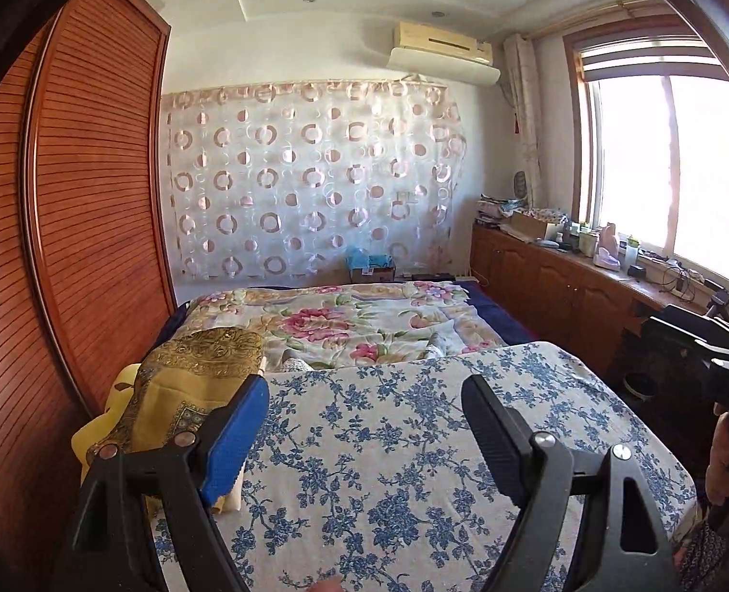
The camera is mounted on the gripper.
Prompt: From the camera's viewpoint, is pixel [139, 316] closer in than pixel [270, 535]? Return a boolean.
Response: False

Prompt: From the camera's viewpoint, is pixel [349, 190] closer in than pixel [420, 337]? Return a boolean.
Response: False

Prompt: please estimate depth for pixel [322, 144]
Give it in meters. Just the number.
Response: 1.75

Prompt: Calculate the distance from pixel [420, 337] to pixel [270, 535]. Give it in meters. Just the number.
Response: 0.86

Prompt: How much is the distance from pixel [412, 76] to pixel [349, 190] in meters? Just the number.
Response: 0.98

Prompt: depth of pixel [187, 203]
Give it in meters. Just the number.
Response: 1.70

Prompt: depth from camera for pixel [412, 76]
Give it in meters. Just the number.
Response: 1.66

